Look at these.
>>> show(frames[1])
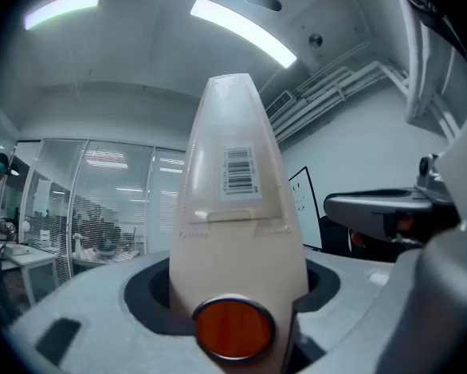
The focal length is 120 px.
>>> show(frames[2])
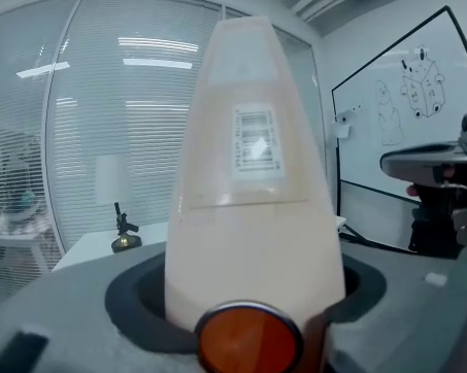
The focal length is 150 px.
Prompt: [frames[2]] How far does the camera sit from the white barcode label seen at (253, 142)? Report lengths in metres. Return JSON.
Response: {"answer_m": 0.09}

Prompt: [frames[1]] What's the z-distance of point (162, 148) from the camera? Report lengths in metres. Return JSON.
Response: {"answer_m": 1.60}

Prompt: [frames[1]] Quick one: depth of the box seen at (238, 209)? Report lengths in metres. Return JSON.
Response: {"answer_m": 0.08}

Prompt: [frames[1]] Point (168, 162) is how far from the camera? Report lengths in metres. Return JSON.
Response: {"answer_m": 1.61}

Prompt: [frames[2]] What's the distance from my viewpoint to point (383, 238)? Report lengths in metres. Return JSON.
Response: {"answer_m": 1.00}

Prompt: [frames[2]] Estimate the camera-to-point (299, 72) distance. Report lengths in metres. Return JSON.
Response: {"answer_m": 1.15}

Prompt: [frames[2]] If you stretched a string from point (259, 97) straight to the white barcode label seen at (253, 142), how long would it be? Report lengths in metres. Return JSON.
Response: {"answer_m": 0.04}

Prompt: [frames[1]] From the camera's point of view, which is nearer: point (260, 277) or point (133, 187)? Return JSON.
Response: {"answer": "point (260, 277)"}

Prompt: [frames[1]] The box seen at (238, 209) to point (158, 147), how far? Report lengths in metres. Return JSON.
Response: {"answer_m": 1.94}

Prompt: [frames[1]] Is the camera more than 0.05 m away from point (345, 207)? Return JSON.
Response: {"answer": true}

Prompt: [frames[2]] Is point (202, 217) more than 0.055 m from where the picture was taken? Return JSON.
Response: {"answer": true}

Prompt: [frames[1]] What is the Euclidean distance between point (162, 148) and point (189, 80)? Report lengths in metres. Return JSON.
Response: {"answer_m": 1.18}

